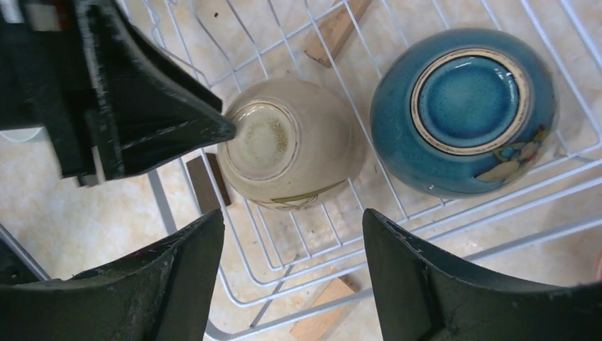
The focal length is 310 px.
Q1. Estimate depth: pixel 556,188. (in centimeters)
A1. 23.6 centimeters

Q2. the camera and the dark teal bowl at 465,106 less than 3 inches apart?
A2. no

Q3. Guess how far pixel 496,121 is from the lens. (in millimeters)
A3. 168 millimeters

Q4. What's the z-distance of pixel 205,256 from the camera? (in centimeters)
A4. 11.7 centimeters

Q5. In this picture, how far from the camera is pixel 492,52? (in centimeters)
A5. 16.7 centimeters

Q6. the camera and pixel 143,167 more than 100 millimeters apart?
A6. yes

